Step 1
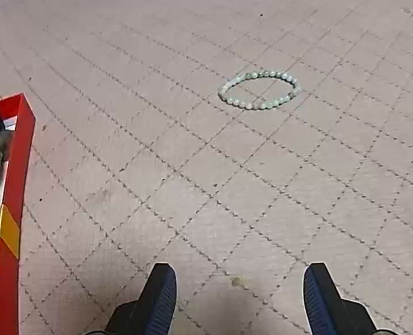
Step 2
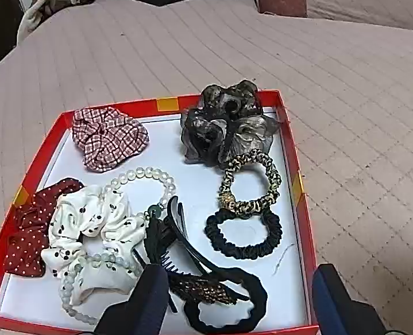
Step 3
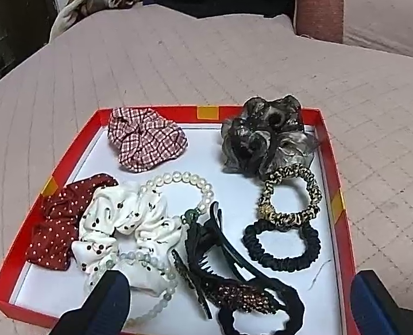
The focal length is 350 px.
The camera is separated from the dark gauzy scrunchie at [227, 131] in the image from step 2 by 319 mm.
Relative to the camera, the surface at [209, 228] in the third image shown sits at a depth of 262 mm.
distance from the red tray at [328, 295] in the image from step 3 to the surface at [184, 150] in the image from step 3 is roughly 209 mm
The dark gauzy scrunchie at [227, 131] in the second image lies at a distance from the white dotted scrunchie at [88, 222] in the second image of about 146 mm.
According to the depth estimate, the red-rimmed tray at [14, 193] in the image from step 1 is 229 mm from the camera.
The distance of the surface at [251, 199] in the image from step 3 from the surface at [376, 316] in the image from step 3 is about 227 mm.
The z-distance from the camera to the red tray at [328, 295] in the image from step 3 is 231 mm.
